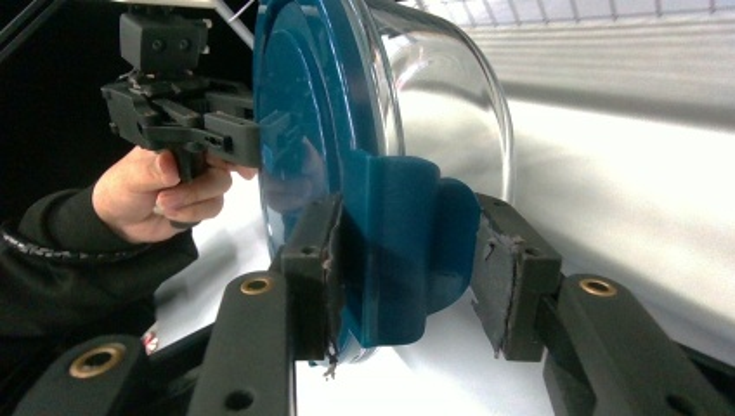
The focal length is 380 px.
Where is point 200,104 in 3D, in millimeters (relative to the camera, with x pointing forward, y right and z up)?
(253, -112, 69)

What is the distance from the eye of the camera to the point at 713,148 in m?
0.163

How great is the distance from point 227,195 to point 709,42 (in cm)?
46.5

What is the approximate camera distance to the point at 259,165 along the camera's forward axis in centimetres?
20.8

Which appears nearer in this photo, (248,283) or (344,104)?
(248,283)

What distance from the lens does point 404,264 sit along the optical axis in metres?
0.088

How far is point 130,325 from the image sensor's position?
39.0 centimetres

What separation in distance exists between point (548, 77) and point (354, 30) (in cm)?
20.8

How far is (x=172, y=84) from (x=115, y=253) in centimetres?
16.1

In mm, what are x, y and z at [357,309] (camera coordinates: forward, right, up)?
(91, -2, -25)

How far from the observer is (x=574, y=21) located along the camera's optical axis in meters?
0.269

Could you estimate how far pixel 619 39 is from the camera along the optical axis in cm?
23.2

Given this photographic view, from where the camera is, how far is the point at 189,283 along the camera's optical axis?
399 mm

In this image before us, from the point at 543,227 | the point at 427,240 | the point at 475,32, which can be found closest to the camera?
the point at 427,240

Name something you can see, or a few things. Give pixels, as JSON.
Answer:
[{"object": "glossy dark teal lid", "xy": [312, 113]}]

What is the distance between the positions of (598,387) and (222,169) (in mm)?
273

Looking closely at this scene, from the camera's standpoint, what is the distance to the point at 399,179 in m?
0.083

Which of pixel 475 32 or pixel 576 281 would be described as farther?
pixel 475 32
